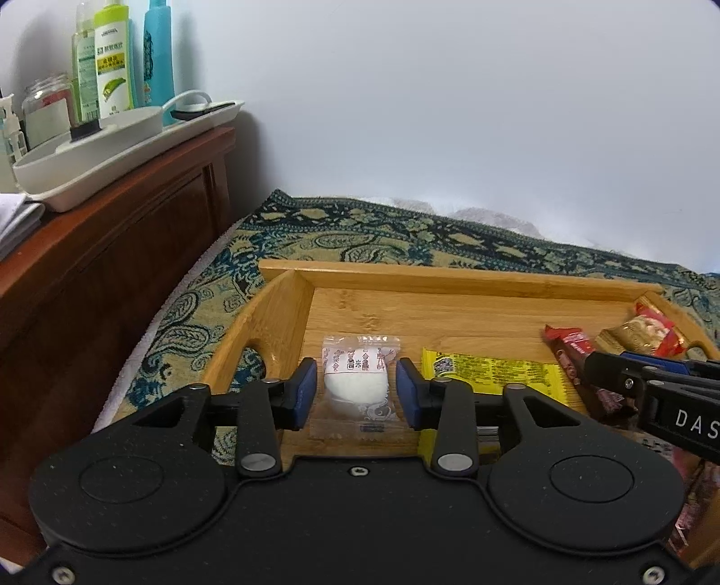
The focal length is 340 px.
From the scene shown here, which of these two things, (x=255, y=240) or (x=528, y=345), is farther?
(x=255, y=240)

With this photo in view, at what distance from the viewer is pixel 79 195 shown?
0.548 feet

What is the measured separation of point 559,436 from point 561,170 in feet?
1.39

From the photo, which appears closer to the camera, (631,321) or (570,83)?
(631,321)

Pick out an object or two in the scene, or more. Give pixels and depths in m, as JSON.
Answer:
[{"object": "white tray", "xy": [90, 153], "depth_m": 0.173}, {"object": "dark wooden cabinet", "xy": [112, 252], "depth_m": 0.202}, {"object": "white round snack", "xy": [357, 382], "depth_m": 0.160}, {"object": "bamboo tray", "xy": [450, 274], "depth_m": 0.238}, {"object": "yellow packet", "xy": [490, 373], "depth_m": 0.168}]

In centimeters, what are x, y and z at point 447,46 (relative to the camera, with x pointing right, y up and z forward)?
(10.3, 27.6, 30.9)

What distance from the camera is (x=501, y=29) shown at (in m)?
0.28

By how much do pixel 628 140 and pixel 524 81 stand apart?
177 mm

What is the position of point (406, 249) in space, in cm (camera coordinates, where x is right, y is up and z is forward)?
(4.4, 3.2, 30.9)

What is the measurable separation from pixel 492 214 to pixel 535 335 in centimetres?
24.7

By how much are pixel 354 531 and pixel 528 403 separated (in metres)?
0.06

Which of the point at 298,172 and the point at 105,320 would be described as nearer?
the point at 105,320

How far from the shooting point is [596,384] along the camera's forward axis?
149mm

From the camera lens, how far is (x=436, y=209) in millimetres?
415

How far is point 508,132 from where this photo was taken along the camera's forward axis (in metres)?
0.36

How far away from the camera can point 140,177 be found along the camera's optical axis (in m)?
0.21

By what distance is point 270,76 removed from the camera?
1.180ft

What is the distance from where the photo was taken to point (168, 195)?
0.857 ft
